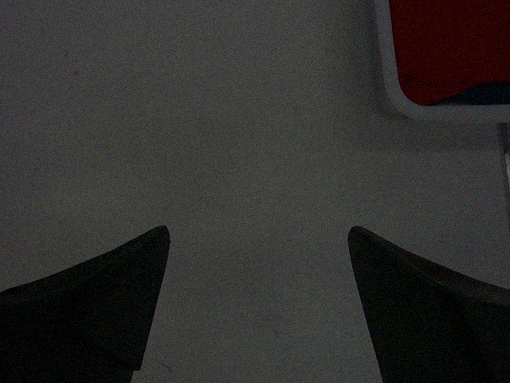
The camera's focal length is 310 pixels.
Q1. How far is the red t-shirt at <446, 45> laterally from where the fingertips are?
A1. 21.9 cm to the right

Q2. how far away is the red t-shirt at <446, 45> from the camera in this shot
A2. about 36.4 cm

